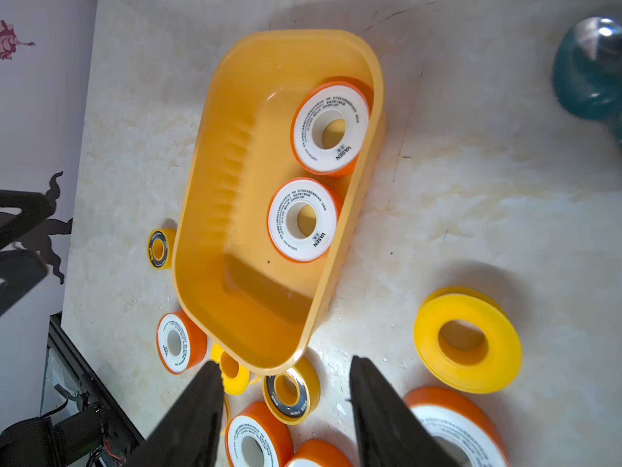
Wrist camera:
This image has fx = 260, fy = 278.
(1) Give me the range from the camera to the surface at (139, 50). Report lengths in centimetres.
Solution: 40.5 cm
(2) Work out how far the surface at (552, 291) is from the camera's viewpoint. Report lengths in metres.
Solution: 0.182 m
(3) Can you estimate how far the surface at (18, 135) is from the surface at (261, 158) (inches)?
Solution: 22.5 in
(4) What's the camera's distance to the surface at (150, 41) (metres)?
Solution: 0.391 m
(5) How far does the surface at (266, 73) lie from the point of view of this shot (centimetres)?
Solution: 24.9 cm
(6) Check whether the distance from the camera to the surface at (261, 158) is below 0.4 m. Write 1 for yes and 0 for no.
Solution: 1
